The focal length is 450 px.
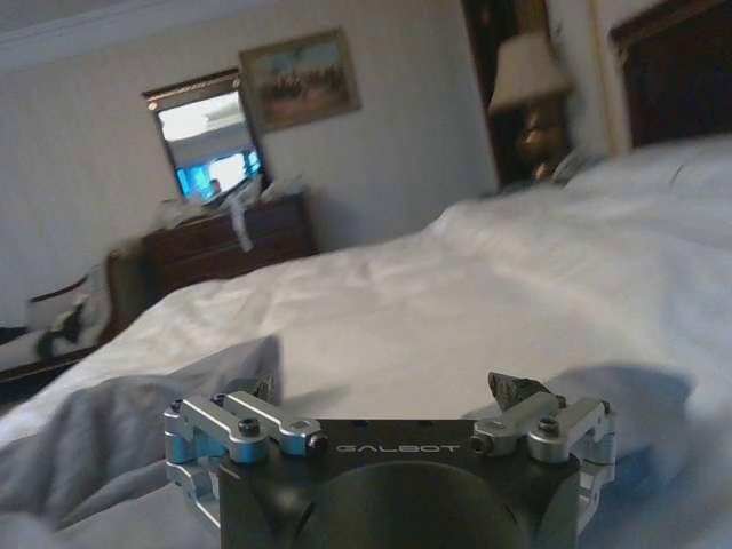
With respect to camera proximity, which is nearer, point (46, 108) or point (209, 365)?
point (209, 365)

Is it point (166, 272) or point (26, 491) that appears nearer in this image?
point (26, 491)

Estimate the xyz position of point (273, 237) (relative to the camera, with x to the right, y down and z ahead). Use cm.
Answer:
(-61.5, -28.4, 318.2)

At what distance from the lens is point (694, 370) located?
38.6 cm

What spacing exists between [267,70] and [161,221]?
1.399 metres

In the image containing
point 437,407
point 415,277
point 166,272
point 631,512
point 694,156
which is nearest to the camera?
point 631,512

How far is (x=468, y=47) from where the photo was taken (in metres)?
3.533

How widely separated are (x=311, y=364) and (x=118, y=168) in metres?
3.429

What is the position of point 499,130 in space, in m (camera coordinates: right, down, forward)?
(1.088, -1.152, 3.512)

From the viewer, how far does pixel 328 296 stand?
3.576ft

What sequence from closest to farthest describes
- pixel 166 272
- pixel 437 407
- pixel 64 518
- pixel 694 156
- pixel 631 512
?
pixel 631 512, pixel 64 518, pixel 437 407, pixel 694 156, pixel 166 272

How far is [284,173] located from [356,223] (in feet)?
2.305

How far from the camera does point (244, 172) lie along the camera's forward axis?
3.515m

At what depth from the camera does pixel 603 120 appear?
7.115 feet

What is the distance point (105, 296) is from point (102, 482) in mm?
2880

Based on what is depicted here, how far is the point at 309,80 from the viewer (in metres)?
3.461

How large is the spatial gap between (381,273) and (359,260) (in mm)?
308

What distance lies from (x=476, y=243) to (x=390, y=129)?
105.00 inches

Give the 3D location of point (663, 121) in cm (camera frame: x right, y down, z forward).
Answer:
(119.0, -61.1, 174.5)

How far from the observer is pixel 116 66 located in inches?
130.95

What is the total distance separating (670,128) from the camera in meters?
1.722

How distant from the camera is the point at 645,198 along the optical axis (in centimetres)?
90.0

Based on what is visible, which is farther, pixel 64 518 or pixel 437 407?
pixel 437 407
